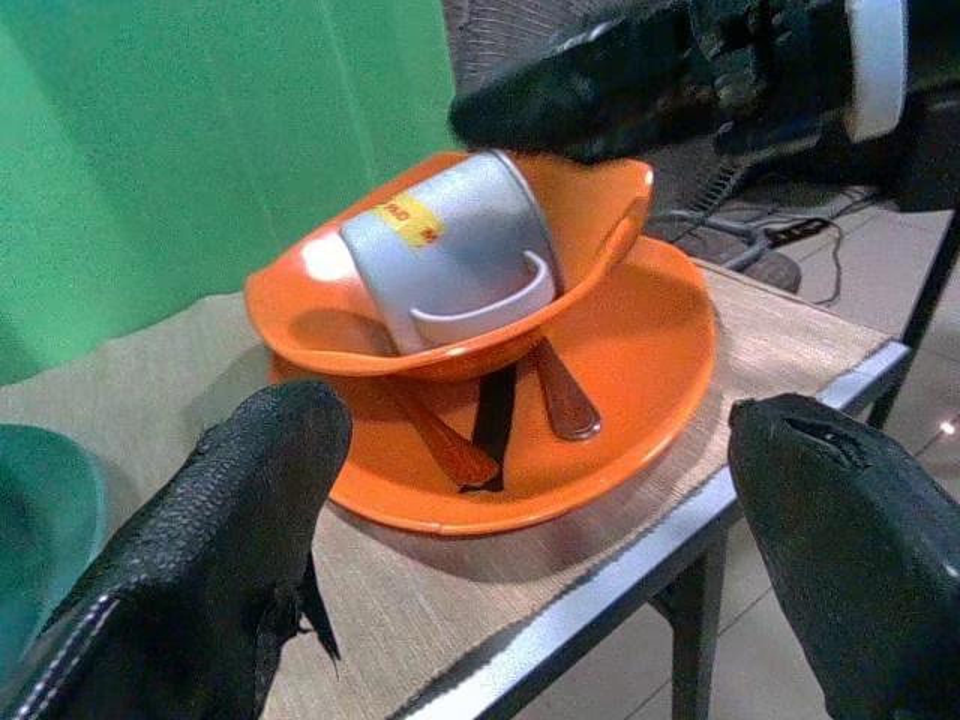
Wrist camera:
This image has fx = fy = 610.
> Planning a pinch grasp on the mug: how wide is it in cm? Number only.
7.6
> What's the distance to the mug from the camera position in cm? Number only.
24.3
